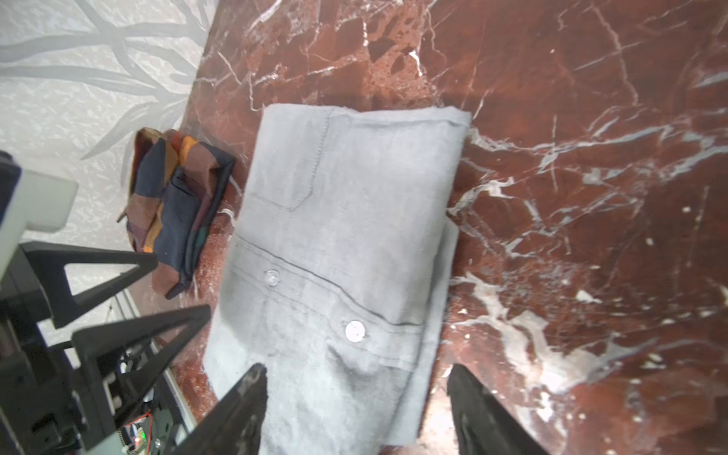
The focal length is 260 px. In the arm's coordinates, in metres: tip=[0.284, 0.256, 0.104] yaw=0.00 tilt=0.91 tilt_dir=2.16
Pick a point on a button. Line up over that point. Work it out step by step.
Button: at (355, 327)
Where the gripper would land: (430, 343)
Error right in the picture ≈ -0.038 m
Error up in the picture ≈ 0.009 m
Picture right, in the arm's axes = (cos(yaw), sin(yaw)) = (cos(0.00), sin(0.00)) = (1.000, 0.000)
Picture up, in the arm's axes = (-sin(yaw), cos(yaw)) = (0.000, 1.000)
Move = error right * picture right + error up * picture up = -0.038 * (1.000, 0.000) + 0.009 * (0.000, 1.000) = (-0.038, 0.009) m
Target = tip + move = (0.284, 0.256) + (-0.038, 0.009) = (0.246, 0.265) m
Length of the move = sqrt((-0.038)^2 + 0.009^2) = 0.039 m
Lined up before moving (within 0.02 m)? 0.039 >= 0.02, so no
